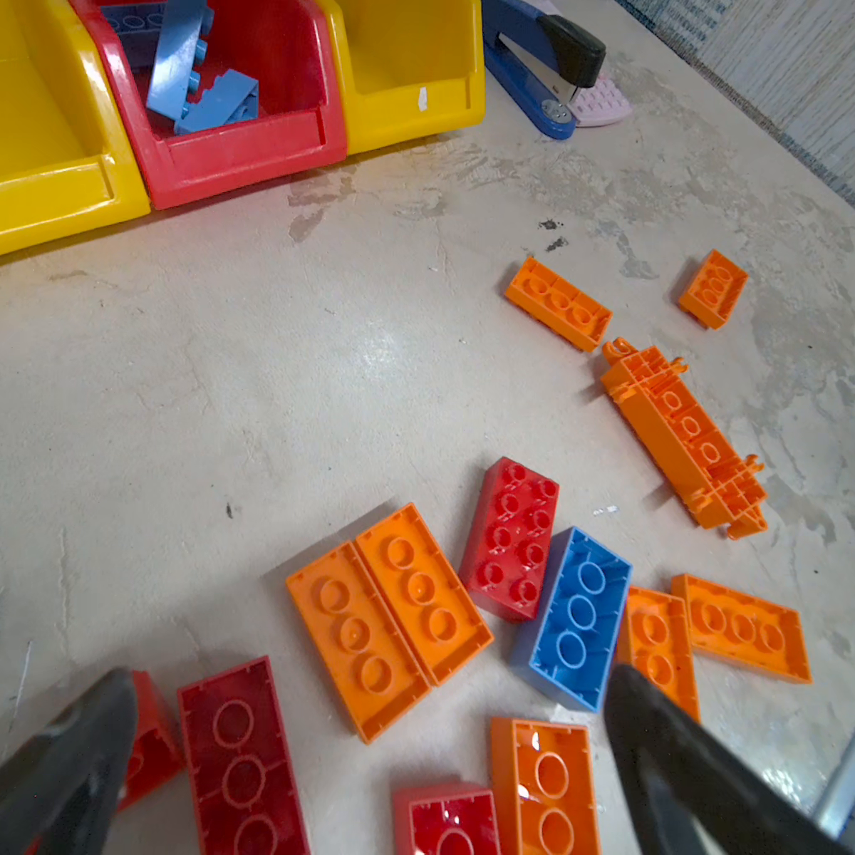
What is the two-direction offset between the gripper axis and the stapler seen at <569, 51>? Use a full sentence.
The in-plane displacement between the gripper axis and the stapler seen at <569, 51> amounts to 16.0 cm to the right and 15.5 cm up.
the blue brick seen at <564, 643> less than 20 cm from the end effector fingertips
Yes.
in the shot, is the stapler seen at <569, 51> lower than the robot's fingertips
No.
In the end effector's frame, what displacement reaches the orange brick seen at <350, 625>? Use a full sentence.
The fingertips will meet the orange brick seen at <350, 625> after a gripper-frame move of 0.6 cm to the left, 7.4 cm down and 7.8 cm forward.
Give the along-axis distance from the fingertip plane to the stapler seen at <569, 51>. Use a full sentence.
Projected onto the approach axis, the distance from the fingertips to the stapler seen at <569, 51> comes to 38.3 cm.
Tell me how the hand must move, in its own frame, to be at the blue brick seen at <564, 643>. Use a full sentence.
The fingertips will meet the blue brick seen at <564, 643> after a gripper-frame move of 8.6 cm to the right, 8.9 cm down and 8.1 cm forward.
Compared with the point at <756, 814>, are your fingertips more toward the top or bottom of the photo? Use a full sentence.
The fingertips are closer to the top edge than the point at <756, 814>.
